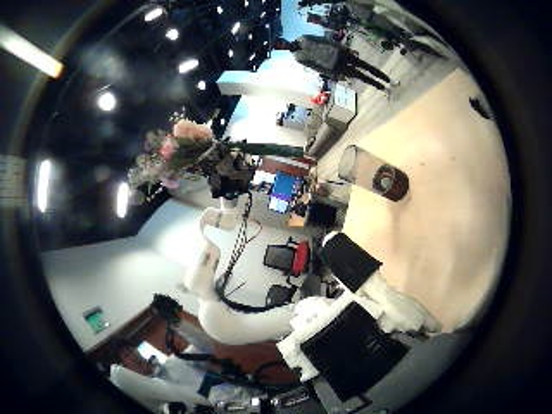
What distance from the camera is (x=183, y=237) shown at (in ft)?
6.643

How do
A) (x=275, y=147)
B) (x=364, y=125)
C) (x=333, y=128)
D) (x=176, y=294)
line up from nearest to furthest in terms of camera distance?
(x=275, y=147)
(x=176, y=294)
(x=364, y=125)
(x=333, y=128)

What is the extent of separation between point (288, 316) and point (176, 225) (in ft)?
8.832

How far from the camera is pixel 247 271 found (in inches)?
77.71

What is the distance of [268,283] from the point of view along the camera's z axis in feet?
6.146

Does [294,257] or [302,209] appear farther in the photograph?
[294,257]

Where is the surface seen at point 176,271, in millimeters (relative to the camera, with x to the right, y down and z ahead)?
(-1398, 990, 1492)

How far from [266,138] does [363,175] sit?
14.700 ft

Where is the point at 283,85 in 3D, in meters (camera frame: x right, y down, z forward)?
(0.301, -3.164, 2.687)

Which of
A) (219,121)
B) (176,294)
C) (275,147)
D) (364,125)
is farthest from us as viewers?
(219,121)

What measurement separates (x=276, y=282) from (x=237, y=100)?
5960 mm

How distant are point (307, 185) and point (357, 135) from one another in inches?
61.90

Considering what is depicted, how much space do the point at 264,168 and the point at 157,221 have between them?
134.20 inches

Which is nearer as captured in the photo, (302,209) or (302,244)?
(302,209)

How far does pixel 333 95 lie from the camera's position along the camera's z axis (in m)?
2.062

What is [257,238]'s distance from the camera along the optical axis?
8.430 ft

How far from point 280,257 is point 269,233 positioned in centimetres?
67.3

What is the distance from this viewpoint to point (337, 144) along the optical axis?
287.1 centimetres

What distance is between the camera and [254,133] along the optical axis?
418.4cm

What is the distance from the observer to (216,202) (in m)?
2.541

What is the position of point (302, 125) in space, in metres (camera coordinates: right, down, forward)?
(1.068, -2.789, 4.101)

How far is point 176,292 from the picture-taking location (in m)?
1.242

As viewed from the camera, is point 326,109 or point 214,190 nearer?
point 214,190
